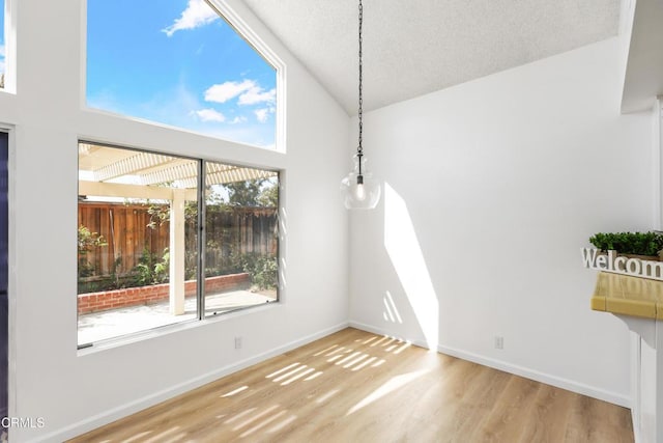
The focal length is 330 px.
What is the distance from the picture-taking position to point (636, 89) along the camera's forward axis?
7.46 feet

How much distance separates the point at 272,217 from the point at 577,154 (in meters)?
2.99

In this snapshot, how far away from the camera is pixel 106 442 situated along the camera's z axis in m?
2.27

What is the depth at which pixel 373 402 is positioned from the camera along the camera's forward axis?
279 cm

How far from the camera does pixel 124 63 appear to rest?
105 inches

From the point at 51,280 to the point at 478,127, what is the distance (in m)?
3.87

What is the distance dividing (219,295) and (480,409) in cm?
252

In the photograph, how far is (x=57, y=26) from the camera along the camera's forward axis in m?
2.25

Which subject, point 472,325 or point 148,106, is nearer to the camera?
point 148,106

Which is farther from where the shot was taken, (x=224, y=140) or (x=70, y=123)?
(x=224, y=140)

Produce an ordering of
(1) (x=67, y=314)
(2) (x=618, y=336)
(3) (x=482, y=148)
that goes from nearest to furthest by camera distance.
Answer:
1. (1) (x=67, y=314)
2. (2) (x=618, y=336)
3. (3) (x=482, y=148)

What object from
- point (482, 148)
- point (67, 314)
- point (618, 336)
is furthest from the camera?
point (482, 148)

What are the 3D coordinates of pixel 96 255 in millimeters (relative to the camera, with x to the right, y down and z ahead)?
(-1782, 260, 2543)

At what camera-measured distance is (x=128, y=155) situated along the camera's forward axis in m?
2.70

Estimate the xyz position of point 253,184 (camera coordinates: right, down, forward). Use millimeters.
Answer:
(-847, -404, 3625)

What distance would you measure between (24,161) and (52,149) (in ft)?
0.55

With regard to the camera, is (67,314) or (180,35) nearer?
(67,314)

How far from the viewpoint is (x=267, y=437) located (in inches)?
92.3

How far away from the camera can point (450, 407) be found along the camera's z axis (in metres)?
2.70

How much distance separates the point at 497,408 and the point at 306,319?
219cm

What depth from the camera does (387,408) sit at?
2701 millimetres

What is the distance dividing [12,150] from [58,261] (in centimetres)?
75

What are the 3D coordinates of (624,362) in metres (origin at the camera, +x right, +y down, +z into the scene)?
(2.37, 1.14, 2.71)
